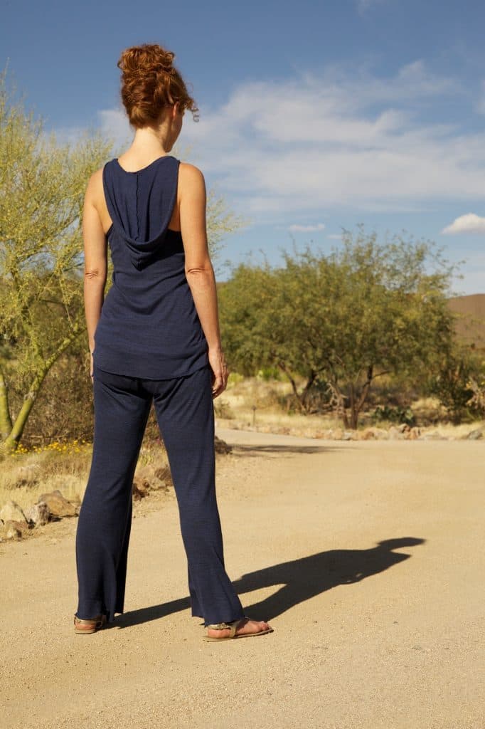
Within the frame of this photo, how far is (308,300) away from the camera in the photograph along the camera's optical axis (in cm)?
2270

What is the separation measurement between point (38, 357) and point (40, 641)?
796 centimetres

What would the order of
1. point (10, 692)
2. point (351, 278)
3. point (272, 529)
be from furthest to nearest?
point (351, 278), point (272, 529), point (10, 692)

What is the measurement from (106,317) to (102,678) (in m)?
1.56

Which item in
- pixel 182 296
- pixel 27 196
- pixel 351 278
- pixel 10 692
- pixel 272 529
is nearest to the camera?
pixel 10 692

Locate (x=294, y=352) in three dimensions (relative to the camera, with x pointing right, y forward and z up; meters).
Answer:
(1.48, 24.19, 0.35)

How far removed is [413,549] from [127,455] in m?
2.68

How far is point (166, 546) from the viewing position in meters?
6.12

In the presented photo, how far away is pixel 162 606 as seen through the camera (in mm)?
4457

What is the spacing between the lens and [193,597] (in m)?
3.92

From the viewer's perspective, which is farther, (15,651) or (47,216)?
(47,216)

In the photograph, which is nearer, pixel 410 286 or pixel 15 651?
pixel 15 651

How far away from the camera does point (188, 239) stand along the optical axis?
376 centimetres

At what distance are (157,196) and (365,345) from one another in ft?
63.0

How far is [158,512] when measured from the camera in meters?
7.75

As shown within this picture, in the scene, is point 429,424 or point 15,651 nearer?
point 15,651

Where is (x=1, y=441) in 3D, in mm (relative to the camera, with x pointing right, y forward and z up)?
(-3283, 11664, -1052)

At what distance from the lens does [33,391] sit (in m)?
11.6

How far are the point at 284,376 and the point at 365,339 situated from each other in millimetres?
11095

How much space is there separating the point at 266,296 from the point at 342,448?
456 inches

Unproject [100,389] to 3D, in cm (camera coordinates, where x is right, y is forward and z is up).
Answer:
(-65, 392, -11)

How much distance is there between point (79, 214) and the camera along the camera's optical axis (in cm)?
1184

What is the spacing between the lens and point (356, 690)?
3162mm
